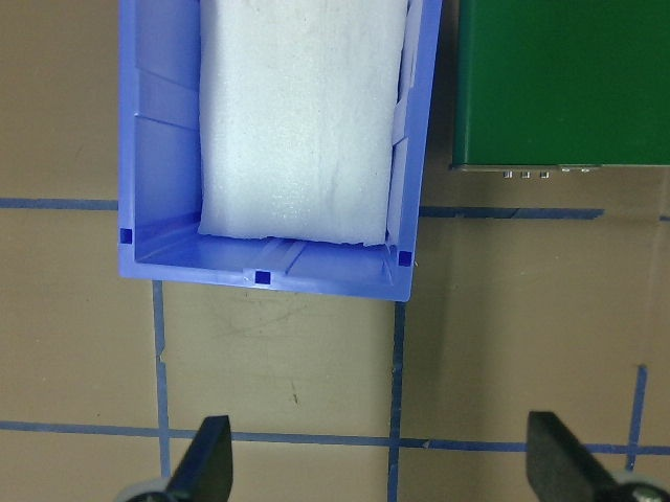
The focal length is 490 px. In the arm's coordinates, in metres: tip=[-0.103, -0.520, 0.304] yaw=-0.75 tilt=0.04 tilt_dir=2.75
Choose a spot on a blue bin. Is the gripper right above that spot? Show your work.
Blue bin: at (161, 245)
Where the gripper would land: (364, 271)
Gap right in the picture ≈ -0.154 m
Gap up in the picture ≈ 0.040 m
Picture right, in the arm's axes = (cos(yaw), sin(yaw)) = (cos(-0.75), sin(-0.75)) = (0.732, -0.682)
Picture up, in the arm's axes = (-sin(yaw), cos(yaw)) = (0.682, 0.732)
Move = gap right × picture right + gap up × picture up = -0.154 × (0.732, -0.682) + 0.040 × (0.682, 0.732) = (-0.085, 0.134) m
Goal = tip + move = (-0.103, -0.520) + (-0.085, 0.134) = (-0.188, -0.386) m
Distance to move = √((-0.085)² + 0.134²) = 0.159 m
Lined up (within 0.02 m)? 0.159 ≥ 0.02, so no
